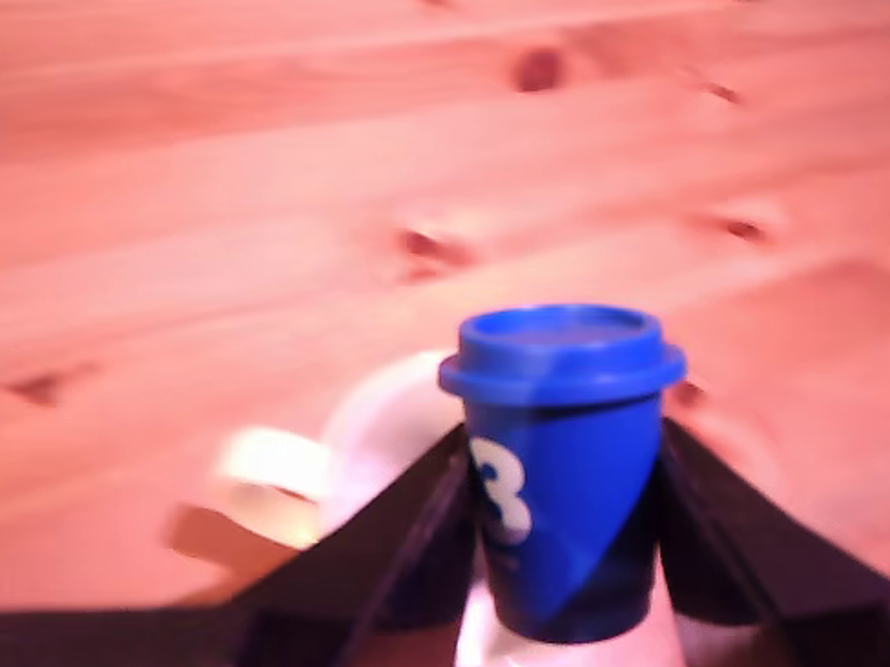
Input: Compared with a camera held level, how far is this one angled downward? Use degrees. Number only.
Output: 57
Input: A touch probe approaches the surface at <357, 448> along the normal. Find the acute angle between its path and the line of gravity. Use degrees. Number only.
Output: 64
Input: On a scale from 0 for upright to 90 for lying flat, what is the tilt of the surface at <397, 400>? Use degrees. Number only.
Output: 16
